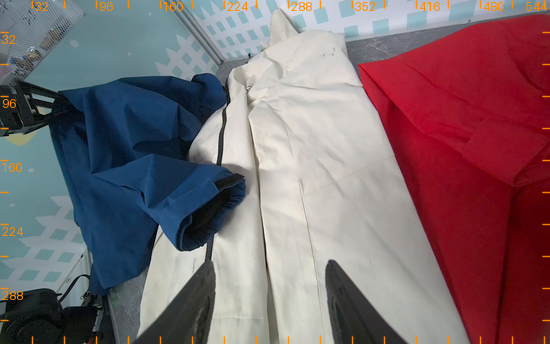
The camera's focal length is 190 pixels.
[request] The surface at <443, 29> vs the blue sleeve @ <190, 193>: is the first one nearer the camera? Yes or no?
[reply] No
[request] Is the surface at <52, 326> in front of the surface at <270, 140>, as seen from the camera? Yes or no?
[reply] No
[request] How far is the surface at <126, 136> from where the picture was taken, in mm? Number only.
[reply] 358
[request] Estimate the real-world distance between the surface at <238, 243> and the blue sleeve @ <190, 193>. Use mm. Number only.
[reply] 81
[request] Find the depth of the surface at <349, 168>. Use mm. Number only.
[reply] 223
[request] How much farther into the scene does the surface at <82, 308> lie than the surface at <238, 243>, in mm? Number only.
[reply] 160
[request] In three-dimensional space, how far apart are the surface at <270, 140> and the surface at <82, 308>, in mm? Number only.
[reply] 509
